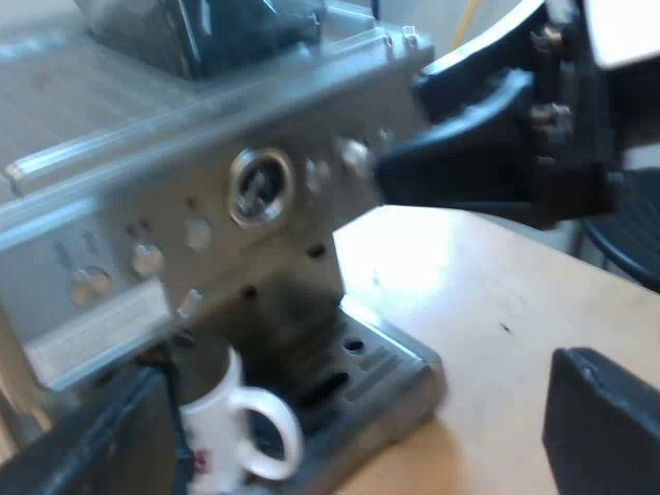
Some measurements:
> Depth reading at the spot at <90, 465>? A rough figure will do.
Approx. 85 millimetres
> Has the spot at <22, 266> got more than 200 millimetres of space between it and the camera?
Yep
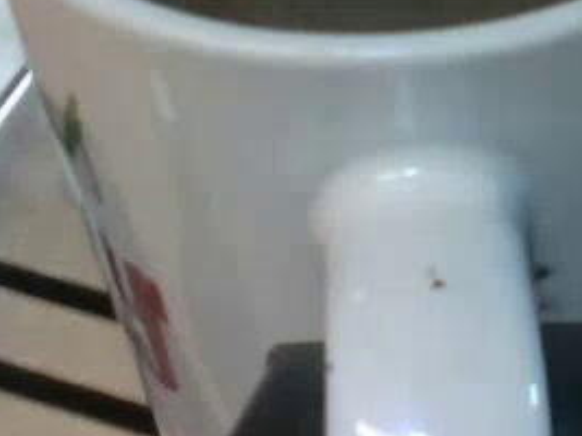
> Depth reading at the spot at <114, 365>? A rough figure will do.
Approx. 204 millimetres
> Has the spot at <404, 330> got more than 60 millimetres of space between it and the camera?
Yep
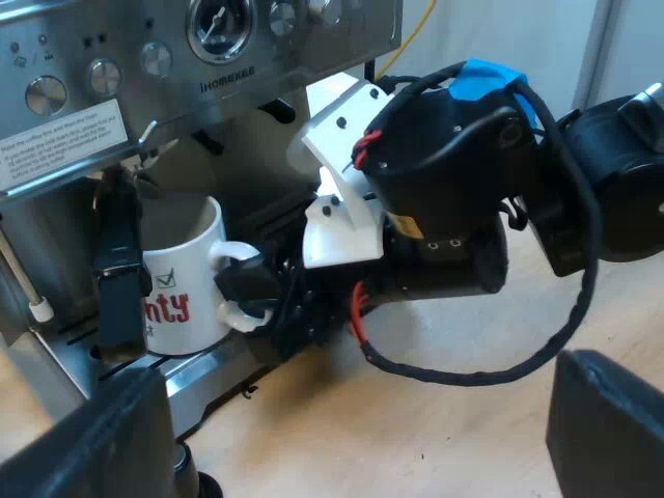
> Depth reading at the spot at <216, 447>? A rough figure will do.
Approx. 464 millimetres
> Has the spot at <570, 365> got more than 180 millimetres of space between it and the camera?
Nope
